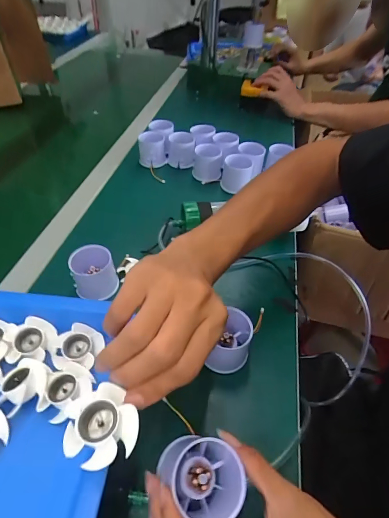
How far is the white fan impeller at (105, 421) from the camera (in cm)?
19.5
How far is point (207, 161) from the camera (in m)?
0.595
